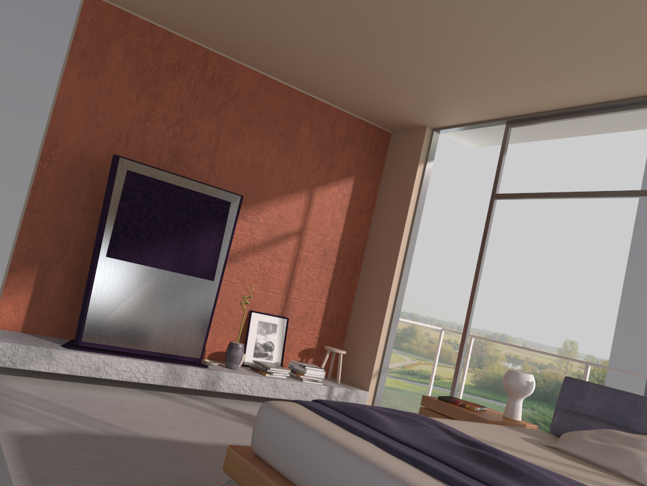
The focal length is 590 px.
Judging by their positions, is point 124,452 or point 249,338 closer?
point 124,452

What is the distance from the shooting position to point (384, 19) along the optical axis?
4319 millimetres

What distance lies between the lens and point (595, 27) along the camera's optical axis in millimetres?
3804

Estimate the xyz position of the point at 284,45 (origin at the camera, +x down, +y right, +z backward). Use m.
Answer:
(-1.72, -0.34, -5.17)

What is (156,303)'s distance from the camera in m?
4.98

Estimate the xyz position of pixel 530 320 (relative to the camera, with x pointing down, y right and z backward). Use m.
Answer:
(2.93, 7.80, -22.51)

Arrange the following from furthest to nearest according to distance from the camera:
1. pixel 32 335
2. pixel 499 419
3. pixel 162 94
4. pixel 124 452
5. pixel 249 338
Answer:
pixel 249 338 → pixel 162 94 → pixel 32 335 → pixel 499 419 → pixel 124 452

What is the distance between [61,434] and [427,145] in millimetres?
4574

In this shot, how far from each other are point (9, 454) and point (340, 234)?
421 cm

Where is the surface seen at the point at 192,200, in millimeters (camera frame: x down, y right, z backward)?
(-374, -1144, -5178)

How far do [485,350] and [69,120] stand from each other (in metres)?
20.1

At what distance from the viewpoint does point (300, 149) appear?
623cm

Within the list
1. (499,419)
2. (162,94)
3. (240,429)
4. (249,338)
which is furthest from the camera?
(249,338)

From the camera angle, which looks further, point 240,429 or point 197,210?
point 197,210

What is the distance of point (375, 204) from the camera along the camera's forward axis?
22.4 feet

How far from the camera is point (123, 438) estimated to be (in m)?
3.58

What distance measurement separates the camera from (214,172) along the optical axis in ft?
18.7

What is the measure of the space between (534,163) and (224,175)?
19.8 meters

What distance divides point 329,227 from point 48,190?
2849 millimetres

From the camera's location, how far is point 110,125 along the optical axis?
5150 mm

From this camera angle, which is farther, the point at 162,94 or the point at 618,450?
the point at 162,94

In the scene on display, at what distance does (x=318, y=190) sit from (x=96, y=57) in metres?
2.52

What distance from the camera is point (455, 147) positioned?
77.0 ft
